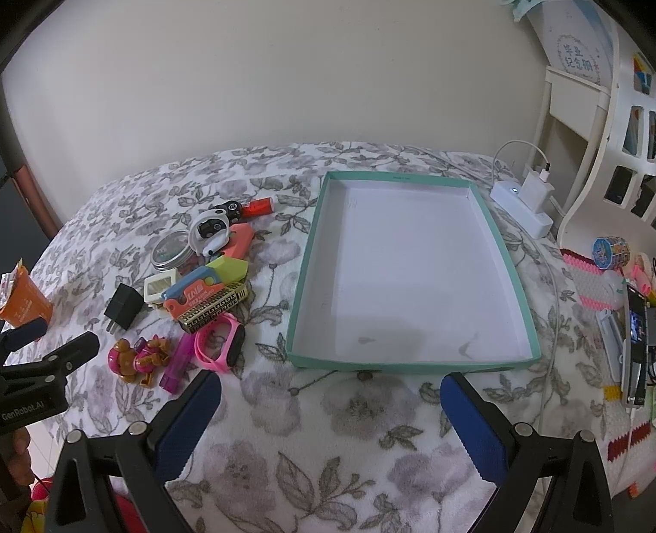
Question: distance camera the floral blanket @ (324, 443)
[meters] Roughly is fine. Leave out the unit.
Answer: 0.18

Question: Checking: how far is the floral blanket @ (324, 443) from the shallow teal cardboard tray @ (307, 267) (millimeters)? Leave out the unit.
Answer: 176

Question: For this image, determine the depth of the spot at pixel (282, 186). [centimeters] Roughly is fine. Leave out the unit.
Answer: 43

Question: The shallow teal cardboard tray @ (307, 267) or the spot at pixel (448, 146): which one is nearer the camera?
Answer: shallow teal cardboard tray @ (307, 267)

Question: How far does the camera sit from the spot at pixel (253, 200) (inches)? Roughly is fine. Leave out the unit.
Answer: 16

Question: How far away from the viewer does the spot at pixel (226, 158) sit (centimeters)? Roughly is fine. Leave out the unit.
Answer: 55

